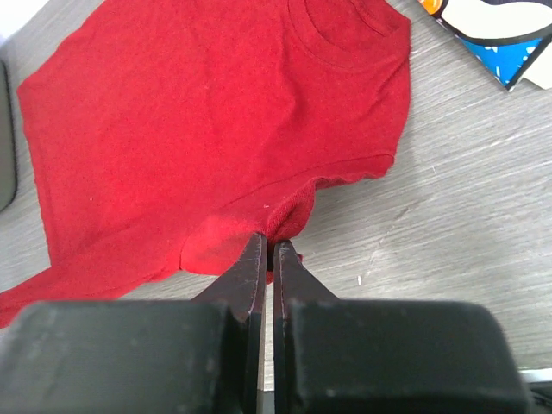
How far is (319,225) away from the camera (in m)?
0.352

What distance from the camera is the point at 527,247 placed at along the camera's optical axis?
27.2cm

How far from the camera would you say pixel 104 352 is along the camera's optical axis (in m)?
0.031

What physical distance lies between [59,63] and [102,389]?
2.322 feet

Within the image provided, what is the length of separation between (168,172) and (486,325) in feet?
1.476

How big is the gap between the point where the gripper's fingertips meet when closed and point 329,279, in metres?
0.212

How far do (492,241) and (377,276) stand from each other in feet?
0.334

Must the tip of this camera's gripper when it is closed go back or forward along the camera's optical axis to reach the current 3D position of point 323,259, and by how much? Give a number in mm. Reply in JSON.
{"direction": "forward", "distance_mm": 200}

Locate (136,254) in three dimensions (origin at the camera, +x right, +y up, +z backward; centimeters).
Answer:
(-19.0, -6.4, -45.4)

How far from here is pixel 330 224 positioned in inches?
13.66

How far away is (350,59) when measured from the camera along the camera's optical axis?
0.339 meters

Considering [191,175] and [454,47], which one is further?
[191,175]

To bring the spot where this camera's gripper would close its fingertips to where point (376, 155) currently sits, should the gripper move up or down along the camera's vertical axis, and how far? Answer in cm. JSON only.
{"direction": "up", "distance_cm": 6.7}

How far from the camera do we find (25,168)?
61.6 centimetres

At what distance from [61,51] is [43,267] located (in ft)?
1.230

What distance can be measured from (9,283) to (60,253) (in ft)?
0.568

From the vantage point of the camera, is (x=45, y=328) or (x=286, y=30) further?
(x=286, y=30)

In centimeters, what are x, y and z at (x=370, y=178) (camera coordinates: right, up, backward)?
(8.7, 2.7, -31.6)

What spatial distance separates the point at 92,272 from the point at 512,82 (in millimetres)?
540

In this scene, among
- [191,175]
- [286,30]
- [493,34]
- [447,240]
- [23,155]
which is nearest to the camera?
[493,34]

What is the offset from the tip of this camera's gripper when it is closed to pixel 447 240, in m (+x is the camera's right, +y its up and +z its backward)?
(0.154, -0.012, -0.149)

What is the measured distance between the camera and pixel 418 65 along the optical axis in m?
0.314

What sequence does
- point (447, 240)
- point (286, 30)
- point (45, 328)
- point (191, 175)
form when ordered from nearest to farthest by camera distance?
point (45, 328)
point (447, 240)
point (286, 30)
point (191, 175)

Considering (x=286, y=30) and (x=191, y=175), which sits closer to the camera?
(x=286, y=30)

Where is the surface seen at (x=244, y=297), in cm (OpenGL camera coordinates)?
(-0.8, -2.3, -8.3)

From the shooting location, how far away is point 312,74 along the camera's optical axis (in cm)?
35.8

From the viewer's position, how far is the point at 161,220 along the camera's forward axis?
44.6 centimetres
